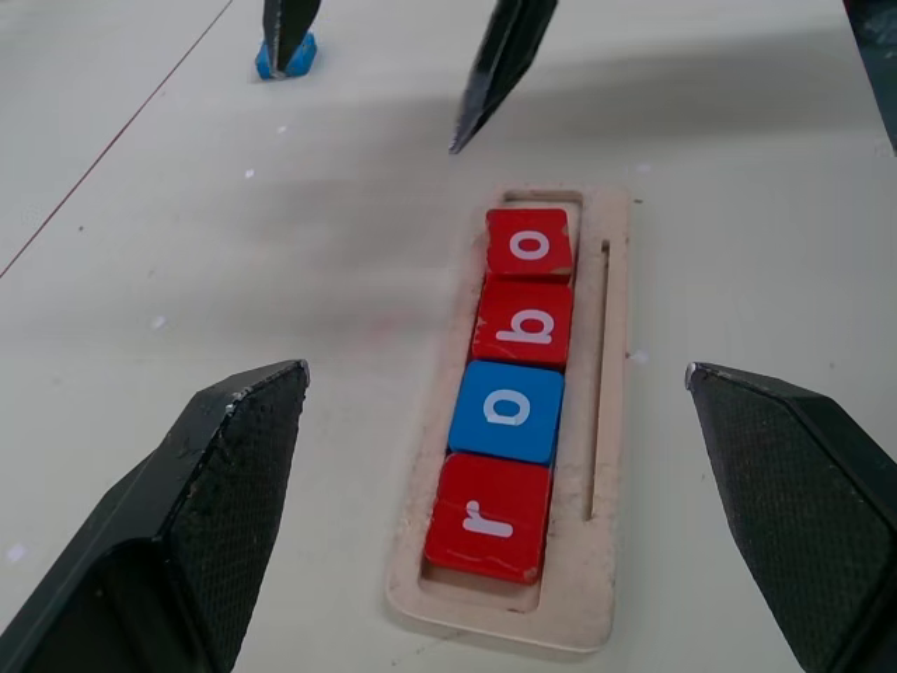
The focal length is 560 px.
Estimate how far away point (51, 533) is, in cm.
17.1
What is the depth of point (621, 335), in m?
0.18
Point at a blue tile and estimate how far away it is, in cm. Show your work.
Pixel: (509, 403)
Opposite edges: (456, 403), (556, 419)
Size in the image = √((556 − 456)² + (419 − 403)²) = 101 px
Actual size ≈ 3.1 cm
Distance from the camera = focal length × actual size ÷ size in the image = 560 × 3.1 ÷ 101 = 17.2 cm
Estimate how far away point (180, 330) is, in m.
0.21
